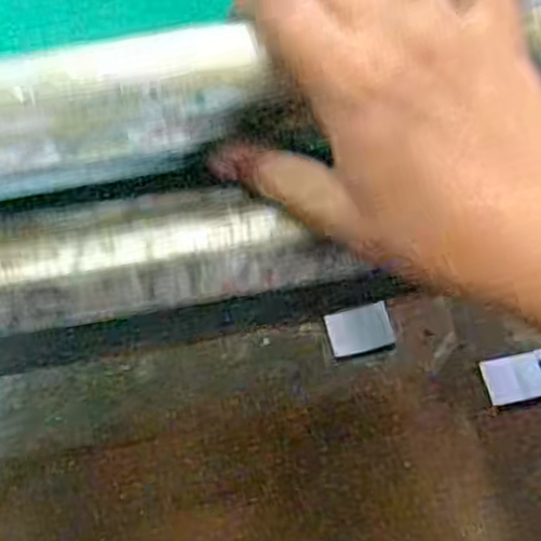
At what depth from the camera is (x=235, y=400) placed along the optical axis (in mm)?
508

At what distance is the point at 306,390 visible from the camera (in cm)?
51.8

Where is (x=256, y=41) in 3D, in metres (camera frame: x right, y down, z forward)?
(-0.005, -0.084, 0.290)

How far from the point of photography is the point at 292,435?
0.513 meters

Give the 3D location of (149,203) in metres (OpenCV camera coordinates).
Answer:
(-0.051, -0.028, 0.335)

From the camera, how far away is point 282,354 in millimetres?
519

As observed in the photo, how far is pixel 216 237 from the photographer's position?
32.2cm

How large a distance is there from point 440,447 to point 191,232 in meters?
0.270

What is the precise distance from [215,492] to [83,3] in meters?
0.317

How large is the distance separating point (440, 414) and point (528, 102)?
0.281 m

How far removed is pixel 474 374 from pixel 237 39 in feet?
1.009

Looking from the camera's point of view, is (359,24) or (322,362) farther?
(322,362)

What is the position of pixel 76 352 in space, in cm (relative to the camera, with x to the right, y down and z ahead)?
(-11.9, 5.0, 48.5)

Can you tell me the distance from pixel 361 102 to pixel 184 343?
26.5 centimetres

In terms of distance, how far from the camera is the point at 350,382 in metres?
0.524

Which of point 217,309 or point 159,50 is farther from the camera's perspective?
point 217,309

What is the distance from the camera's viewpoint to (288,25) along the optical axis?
0.279 m

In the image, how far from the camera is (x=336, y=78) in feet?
0.894

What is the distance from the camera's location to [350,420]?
1.712 ft

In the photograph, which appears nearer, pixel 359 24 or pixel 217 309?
pixel 359 24

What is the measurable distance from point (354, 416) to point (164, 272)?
0.766 feet
